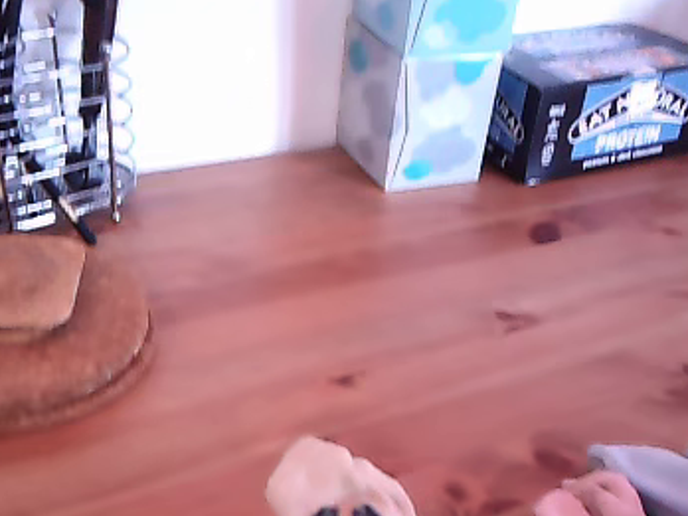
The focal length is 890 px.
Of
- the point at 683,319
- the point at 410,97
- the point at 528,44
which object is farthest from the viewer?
the point at 528,44

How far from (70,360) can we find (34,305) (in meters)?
0.04

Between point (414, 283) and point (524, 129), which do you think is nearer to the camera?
point (414, 283)

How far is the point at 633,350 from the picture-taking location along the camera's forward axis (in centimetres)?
62.1

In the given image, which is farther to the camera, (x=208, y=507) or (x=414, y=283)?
(x=414, y=283)

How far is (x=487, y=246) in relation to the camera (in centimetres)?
73.5

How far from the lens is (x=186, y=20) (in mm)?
754

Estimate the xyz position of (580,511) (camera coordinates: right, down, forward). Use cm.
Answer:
(11.8, 12.6, 44.2)

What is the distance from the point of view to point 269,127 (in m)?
0.84

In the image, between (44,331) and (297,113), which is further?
(297,113)

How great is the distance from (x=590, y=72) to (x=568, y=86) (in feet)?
0.12

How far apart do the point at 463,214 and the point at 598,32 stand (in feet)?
0.92

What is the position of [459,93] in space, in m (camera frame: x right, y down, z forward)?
(0.098, -0.138, 0.781)

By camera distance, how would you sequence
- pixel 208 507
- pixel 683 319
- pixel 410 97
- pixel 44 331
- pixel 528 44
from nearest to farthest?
pixel 208 507 → pixel 44 331 → pixel 683 319 → pixel 410 97 → pixel 528 44

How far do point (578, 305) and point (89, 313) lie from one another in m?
0.35

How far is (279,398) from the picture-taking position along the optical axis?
1.793 ft

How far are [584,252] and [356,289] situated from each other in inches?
7.98

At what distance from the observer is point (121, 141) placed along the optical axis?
0.77 meters

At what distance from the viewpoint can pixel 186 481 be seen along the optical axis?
47.7 cm

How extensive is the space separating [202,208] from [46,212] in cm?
12.9

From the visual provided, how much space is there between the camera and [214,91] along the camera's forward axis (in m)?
0.80

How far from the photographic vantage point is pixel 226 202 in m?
0.76

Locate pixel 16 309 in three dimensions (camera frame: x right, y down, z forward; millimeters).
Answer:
(-193, 30, 521)
